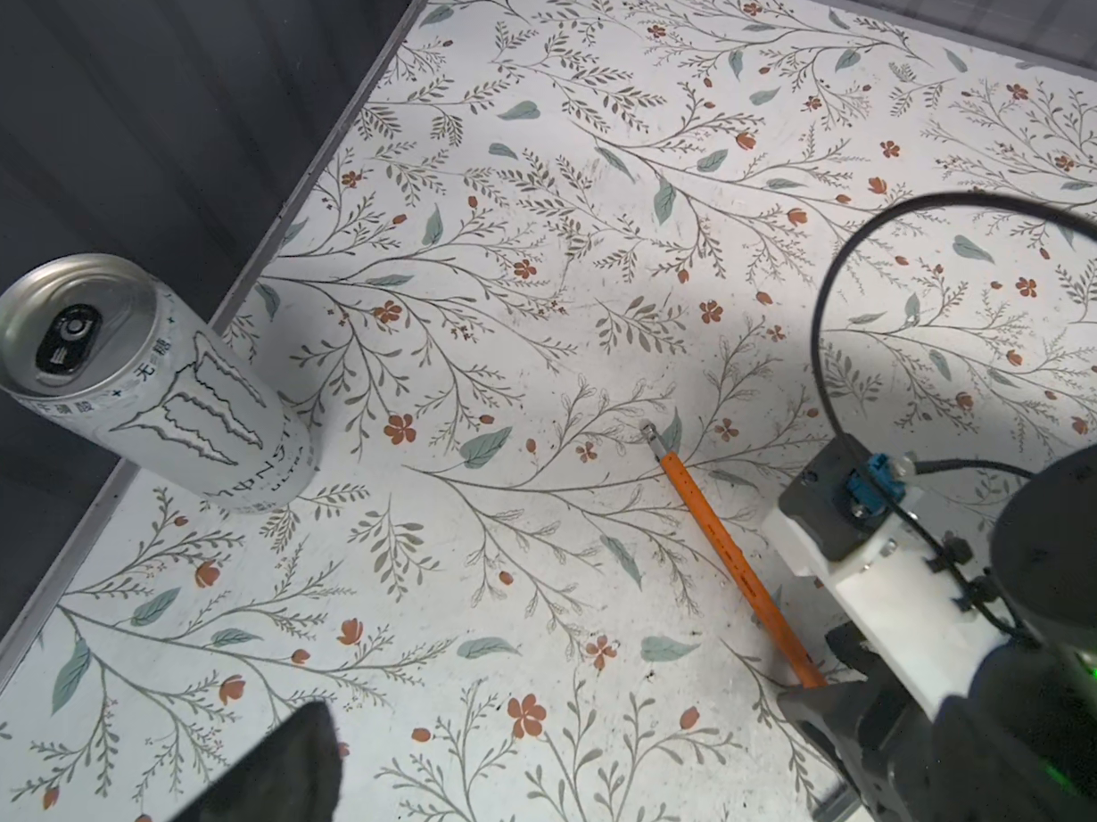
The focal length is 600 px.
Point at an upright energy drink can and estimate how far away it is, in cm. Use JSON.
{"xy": [146, 385], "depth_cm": 21.0}
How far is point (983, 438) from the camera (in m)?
0.39
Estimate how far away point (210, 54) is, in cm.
36.2
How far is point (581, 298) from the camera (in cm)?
39.8
